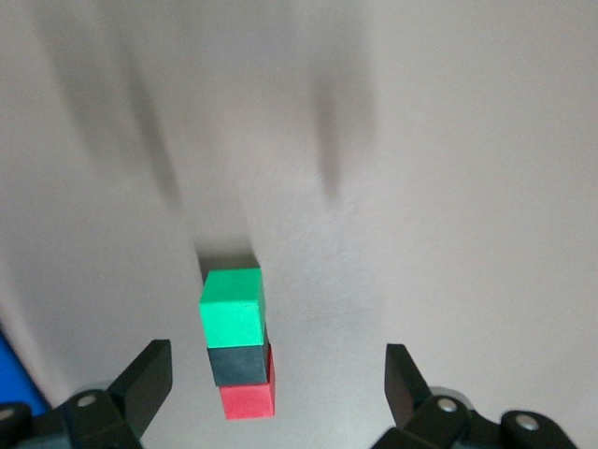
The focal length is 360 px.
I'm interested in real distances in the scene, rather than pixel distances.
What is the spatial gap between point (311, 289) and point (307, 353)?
0.051 m

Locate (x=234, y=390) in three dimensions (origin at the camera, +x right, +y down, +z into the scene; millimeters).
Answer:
(-37, 90, 200)

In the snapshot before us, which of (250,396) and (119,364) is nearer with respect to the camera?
(250,396)

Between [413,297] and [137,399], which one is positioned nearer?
[137,399]

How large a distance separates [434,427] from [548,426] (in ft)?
0.099

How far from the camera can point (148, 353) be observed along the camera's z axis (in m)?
0.135

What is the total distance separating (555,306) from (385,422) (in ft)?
0.496

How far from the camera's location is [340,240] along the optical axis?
22.3 cm

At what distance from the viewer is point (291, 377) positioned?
260mm

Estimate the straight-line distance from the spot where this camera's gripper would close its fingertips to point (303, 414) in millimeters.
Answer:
136

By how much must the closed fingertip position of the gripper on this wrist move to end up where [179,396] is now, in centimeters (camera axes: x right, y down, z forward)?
(-7.9, 6.0, 9.8)

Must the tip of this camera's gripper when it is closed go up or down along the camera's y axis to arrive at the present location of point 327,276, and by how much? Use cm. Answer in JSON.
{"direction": "up", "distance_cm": 3.2}

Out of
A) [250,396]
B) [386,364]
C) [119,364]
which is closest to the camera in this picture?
[386,364]

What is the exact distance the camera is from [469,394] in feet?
0.900

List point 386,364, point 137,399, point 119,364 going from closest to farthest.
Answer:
point 137,399 → point 386,364 → point 119,364

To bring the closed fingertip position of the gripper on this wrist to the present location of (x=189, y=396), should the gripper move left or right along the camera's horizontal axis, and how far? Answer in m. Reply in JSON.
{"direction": "left", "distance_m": 0.072}

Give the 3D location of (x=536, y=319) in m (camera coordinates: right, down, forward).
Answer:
(0.168, 0.065, 0.256)

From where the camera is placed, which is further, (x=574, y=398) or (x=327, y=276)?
(x=574, y=398)

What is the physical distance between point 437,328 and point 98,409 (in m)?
0.215

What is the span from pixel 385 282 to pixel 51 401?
25.3 centimetres

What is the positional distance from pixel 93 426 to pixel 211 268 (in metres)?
0.136

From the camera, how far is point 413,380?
120 millimetres

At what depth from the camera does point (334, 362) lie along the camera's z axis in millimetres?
254

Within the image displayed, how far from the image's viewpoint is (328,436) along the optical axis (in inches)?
11.18

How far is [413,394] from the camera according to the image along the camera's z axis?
0.377 ft

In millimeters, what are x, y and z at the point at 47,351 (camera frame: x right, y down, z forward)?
(-170, 82, 240)

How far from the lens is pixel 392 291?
238mm
